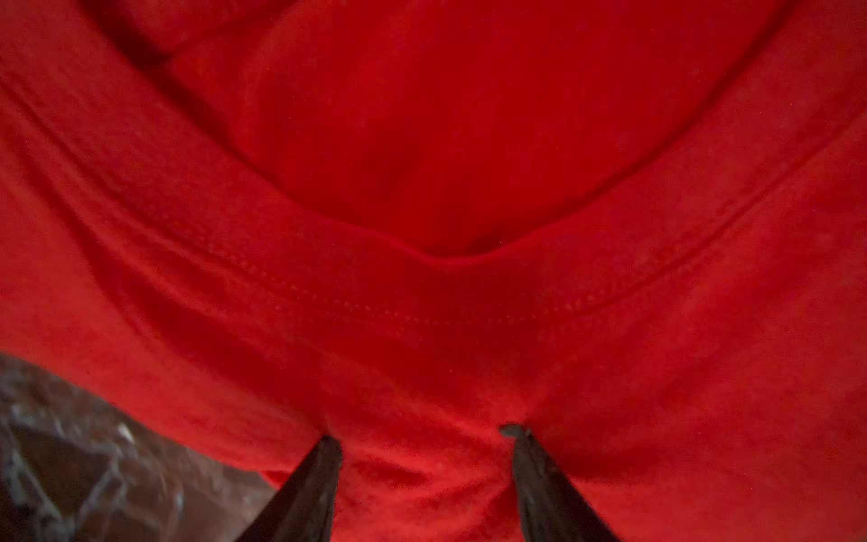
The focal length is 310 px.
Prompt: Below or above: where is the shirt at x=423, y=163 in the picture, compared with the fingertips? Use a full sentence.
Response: The shirt at x=423, y=163 appears above the fingertips in the picture.

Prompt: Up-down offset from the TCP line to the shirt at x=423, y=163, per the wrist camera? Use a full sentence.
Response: In the gripper's frame, the shirt at x=423, y=163 sits relative to its pointing line, up or down, at 7.6 centimeters up.

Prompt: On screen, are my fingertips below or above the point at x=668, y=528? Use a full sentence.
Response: The fingertips appear above the point at x=668, y=528 in the picture.

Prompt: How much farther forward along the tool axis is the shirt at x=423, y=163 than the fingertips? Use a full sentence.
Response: In the pointing direction, the distance still to close between the jaws and the shirt at x=423, y=163 is 1.7 centimeters.

